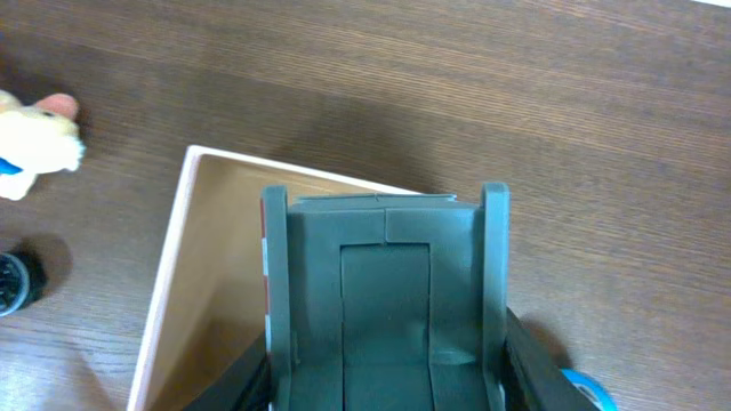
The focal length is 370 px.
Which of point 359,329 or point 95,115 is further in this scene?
point 95,115

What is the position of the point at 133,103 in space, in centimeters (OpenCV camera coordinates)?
(-20.1, -8.9, 32.3)

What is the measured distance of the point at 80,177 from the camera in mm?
319

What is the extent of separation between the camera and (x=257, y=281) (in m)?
0.316

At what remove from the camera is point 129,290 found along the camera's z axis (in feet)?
1.034

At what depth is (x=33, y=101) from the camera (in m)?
0.322

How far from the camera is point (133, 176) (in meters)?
0.320

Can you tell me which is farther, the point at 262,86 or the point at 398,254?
the point at 262,86

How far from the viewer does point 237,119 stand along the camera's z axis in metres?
0.322

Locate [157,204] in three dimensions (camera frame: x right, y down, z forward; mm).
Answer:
(-177, 1, 319)

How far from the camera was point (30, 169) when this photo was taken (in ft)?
0.967

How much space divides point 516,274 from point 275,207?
0.946ft

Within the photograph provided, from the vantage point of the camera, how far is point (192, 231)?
0.786ft

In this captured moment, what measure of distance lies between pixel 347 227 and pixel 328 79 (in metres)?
0.271

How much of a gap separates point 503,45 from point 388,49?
0.331 ft

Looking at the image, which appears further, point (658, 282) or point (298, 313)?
point (658, 282)

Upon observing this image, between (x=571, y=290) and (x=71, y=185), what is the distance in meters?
0.442

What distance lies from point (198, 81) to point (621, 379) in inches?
17.59

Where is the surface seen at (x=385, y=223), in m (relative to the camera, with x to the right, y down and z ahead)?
(0.005, 0.004, 0.079)

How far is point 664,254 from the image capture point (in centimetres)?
31.7

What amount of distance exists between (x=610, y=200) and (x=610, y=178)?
1.9 cm
